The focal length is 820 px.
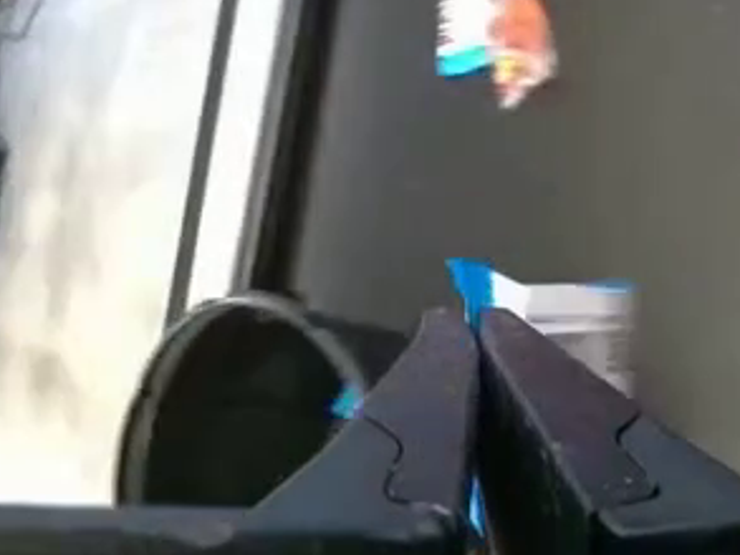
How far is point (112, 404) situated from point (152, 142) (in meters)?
0.683

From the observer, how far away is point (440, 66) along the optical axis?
0.460 m

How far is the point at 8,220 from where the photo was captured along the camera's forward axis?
262.0 cm

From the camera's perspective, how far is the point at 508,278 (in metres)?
0.415

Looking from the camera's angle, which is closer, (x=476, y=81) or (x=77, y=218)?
(x=476, y=81)

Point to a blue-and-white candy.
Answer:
(572,324)

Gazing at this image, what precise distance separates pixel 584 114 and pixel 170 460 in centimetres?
26.5

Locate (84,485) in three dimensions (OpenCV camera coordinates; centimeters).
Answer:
(-73.8, 53.5, 215.6)

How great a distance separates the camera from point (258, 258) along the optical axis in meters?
0.530

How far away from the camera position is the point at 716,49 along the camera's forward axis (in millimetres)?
358

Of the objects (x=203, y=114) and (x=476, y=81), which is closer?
(x=476, y=81)

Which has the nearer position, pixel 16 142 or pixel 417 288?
pixel 417 288

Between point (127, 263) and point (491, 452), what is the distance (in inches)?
84.70

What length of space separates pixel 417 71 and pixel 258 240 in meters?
0.150

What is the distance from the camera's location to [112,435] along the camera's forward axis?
2.095 meters

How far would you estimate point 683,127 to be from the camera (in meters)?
0.365

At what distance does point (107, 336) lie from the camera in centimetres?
216.8

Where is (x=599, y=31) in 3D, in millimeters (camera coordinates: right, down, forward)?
(114, -123, 397)
